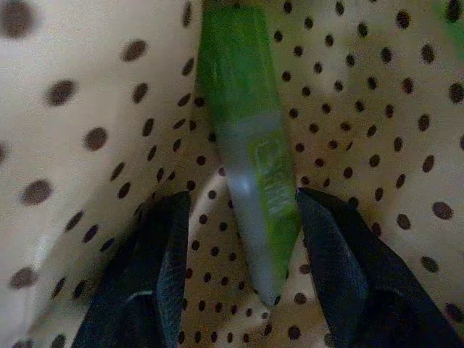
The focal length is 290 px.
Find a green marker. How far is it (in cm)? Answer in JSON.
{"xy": [250, 145], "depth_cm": 9.9}
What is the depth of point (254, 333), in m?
0.11
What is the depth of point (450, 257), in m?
0.07
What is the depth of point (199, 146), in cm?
10.7
